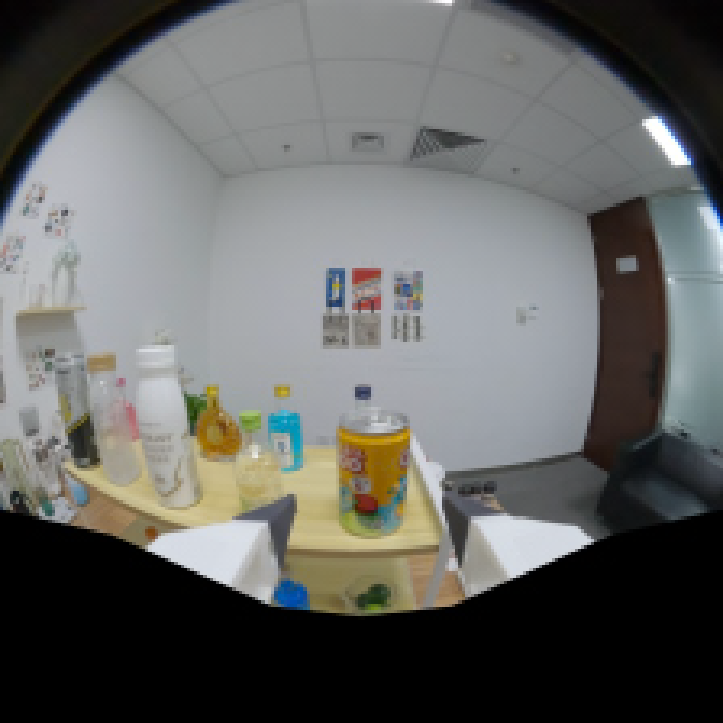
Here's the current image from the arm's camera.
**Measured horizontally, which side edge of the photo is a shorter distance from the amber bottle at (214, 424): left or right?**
left

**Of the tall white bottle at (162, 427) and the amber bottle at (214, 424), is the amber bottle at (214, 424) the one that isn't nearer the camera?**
yes

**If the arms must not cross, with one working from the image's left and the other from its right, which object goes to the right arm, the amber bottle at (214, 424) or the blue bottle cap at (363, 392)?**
the blue bottle cap

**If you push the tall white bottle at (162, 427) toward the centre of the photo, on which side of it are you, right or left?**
left

